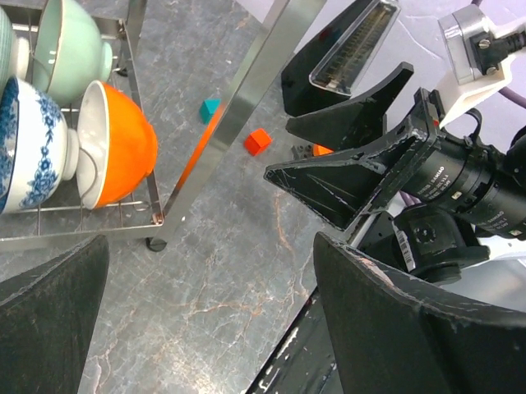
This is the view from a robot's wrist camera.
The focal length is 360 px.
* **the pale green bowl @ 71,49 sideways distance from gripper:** 0.128 meters left
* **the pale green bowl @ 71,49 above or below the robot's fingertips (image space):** above
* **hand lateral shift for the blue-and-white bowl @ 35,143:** 0.132 meters left
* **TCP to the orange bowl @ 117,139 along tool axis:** 0.138 meters
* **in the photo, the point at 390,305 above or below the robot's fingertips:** below
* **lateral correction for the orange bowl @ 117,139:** left
